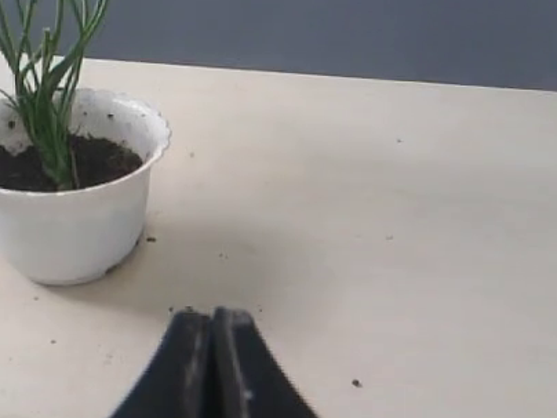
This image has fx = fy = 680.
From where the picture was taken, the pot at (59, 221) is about 33.5 cm away.
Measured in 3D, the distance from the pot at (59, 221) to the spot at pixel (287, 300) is 13.7 cm.
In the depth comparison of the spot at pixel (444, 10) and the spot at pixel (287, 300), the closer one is the spot at pixel (287, 300).
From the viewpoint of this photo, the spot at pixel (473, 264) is 44.0 cm away.
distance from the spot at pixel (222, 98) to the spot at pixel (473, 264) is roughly 27.7 cm
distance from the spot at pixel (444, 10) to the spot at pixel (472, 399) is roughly 70.0 cm
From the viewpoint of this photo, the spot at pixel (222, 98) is 61.1 cm away.
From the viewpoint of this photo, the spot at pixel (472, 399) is 35.1 cm away.
